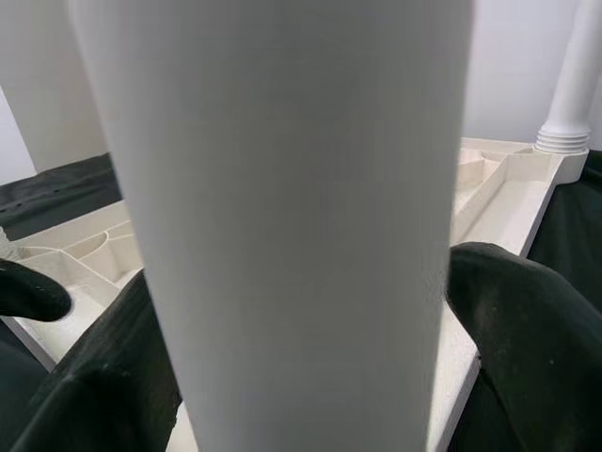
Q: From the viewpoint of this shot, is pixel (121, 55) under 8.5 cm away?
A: yep
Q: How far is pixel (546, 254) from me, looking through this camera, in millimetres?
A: Estimated at 299 mm.
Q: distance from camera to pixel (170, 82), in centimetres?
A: It's about 4.3 cm away.
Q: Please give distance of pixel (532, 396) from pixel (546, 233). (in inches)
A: Roughly 12.4 in in a straight line.
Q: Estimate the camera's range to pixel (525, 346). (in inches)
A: Roughly 2.6 in.
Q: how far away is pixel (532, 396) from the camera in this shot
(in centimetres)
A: Maybe 6.4 cm.
